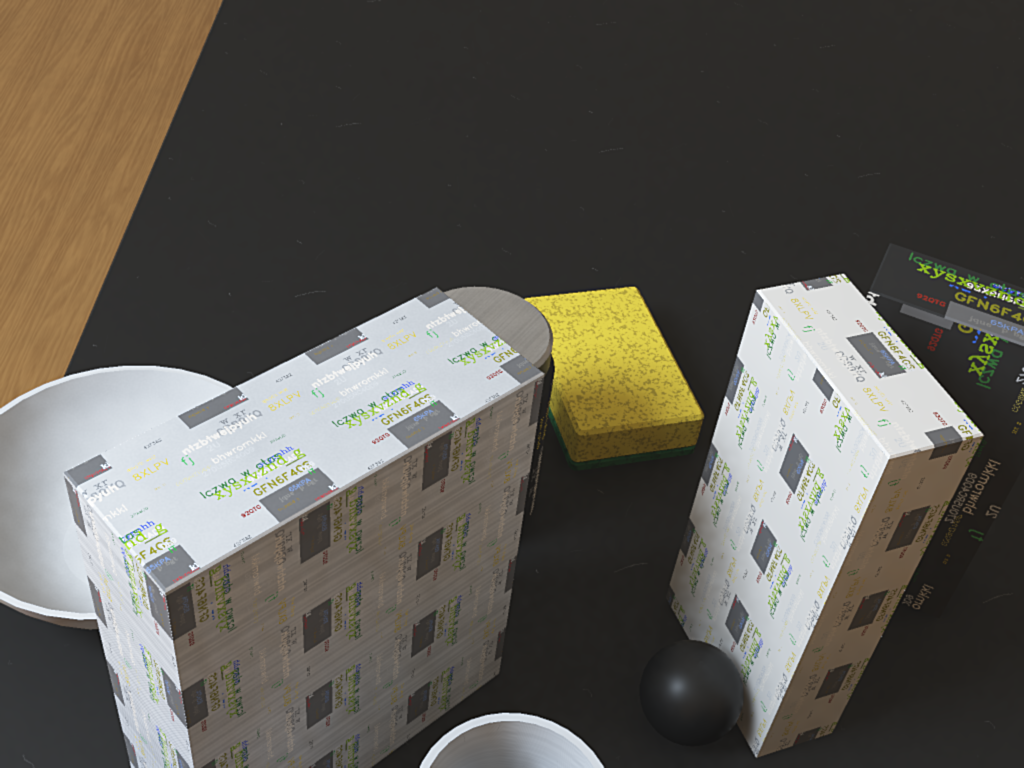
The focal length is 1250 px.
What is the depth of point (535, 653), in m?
0.584
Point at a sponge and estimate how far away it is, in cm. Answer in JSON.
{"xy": [615, 382], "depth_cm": 67.8}
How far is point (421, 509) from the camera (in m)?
0.437
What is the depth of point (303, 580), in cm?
41.0
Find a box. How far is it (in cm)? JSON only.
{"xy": [315, 547], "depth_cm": 40.4}
